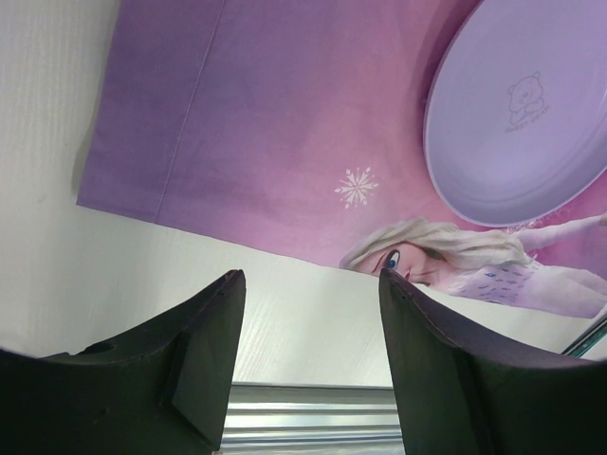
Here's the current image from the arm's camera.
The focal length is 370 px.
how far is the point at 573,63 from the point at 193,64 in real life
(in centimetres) 28.0
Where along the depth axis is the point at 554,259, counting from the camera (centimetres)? 40.0
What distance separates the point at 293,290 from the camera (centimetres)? 32.9
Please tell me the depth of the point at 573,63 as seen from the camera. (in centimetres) 28.1
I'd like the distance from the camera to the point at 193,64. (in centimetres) 21.7
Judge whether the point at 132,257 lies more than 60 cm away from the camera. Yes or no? No
